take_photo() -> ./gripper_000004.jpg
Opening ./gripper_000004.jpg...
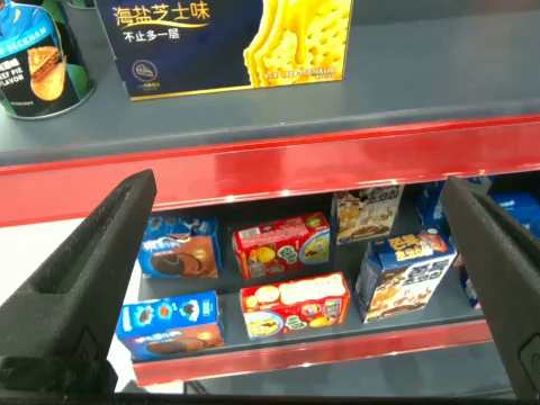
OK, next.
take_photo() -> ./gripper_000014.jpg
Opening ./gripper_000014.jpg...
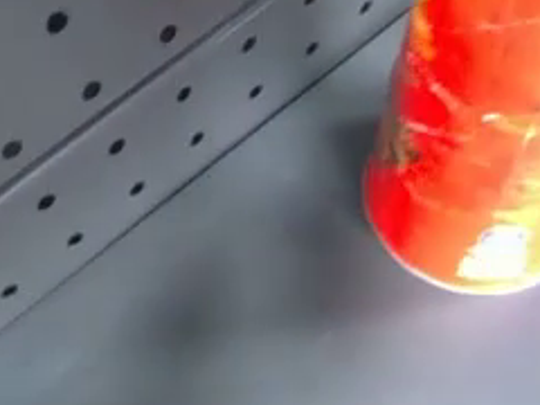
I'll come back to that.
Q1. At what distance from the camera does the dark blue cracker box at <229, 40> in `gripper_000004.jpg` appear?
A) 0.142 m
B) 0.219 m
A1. B

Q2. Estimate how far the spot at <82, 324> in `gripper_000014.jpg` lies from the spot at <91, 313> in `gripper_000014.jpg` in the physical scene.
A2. 0.004 m

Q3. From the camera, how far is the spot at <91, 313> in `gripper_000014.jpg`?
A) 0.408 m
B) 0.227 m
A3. B

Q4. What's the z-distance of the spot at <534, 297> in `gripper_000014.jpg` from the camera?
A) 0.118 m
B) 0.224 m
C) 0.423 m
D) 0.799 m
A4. B

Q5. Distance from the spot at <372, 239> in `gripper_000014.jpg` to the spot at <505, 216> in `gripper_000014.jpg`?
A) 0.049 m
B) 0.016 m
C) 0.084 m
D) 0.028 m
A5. A

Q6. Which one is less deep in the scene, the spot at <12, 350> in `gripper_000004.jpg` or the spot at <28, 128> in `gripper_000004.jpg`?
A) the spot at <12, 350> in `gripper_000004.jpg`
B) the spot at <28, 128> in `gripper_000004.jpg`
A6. A

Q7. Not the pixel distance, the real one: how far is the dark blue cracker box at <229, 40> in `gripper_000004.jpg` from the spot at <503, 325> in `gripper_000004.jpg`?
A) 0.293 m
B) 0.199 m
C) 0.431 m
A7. B

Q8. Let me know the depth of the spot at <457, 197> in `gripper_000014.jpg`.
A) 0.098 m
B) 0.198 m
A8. B

